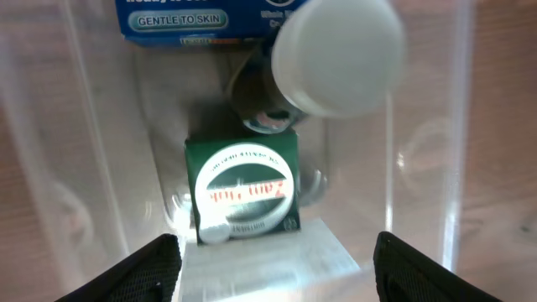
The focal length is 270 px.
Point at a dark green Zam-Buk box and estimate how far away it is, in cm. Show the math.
Position in the image: (243, 170)
Edges: (191, 192), (297, 184)
Size in pixels = √((297 − 191)² + (192 − 184)²) = 106 px
Actual size ≈ 5.8 cm
Depth = focal length × actual size ÷ size in pixels = 270 × 5.8 ÷ 106 = 14.8 cm
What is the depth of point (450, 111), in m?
0.21
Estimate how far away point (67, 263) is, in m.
0.17
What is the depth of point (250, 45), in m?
0.15
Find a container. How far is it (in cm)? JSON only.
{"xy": [106, 99], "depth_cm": 15.5}
